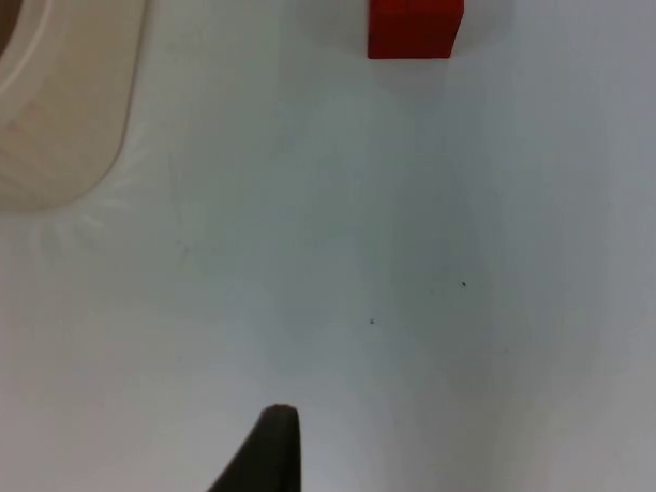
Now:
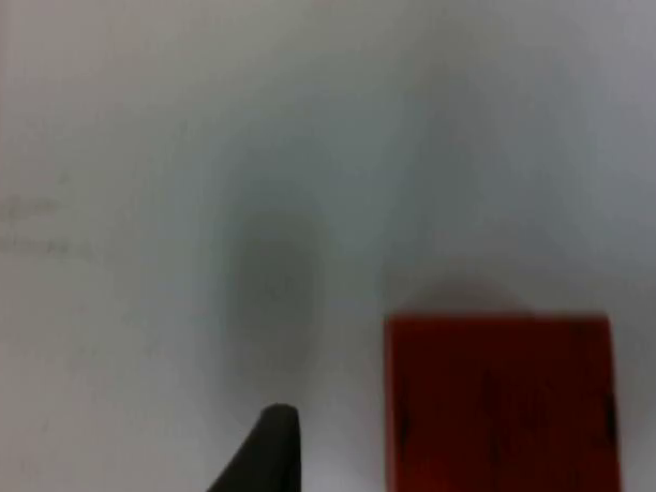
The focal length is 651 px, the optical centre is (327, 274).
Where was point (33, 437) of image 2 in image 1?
[194, 47]
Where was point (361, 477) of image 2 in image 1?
[358, 65]
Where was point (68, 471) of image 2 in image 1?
[211, 62]
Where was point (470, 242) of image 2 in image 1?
out of view
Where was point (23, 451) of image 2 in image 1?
[188, 54]
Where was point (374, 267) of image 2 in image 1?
out of view
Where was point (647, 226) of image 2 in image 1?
out of view
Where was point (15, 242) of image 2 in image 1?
out of view
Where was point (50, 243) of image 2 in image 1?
out of view
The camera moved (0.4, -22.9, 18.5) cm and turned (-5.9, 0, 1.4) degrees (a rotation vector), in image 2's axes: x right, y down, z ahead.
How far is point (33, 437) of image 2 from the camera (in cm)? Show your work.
Same point in image 1: (194, 47)
Lens distortion: small
Corrected for the turn = (194, 47) rotated by (5.9, 0, -1.4) degrees = (182, -28)
Shift in y = -28 − 437 = -465 px
Pixels from centre = -28 − 274 = -302 px
Depth = (focal length × move down − pixels from centre × move ahead) ÷ shift = (651 × (-22.9) − (-302) × 18.5) ÷ (-465) = (-14907.9 − (-5587)) ÷ (-465) = -9320.9 ÷ (-465) = 20.0 cm
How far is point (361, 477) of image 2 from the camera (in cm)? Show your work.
Same point in image 1: (358, 65)
Lens distortion: small
Corrected for the turn = (358, 65) rotated by (5.9, 0, -1.4) degrees = (353, -12)
Shift in y = -12 − 477 = -489 px
Pixels from centre = -12 − 274 = -286 px
Depth = (focal length × move down − pixels from centre × move ahead) ÷ shift = (651 × (-22.9) − (-286) × 18.5) ÷ (-489) = (-14907.9 − (-5291)) ÷ (-489) = -9616.9 ÷ (-489) = 19.7 cm
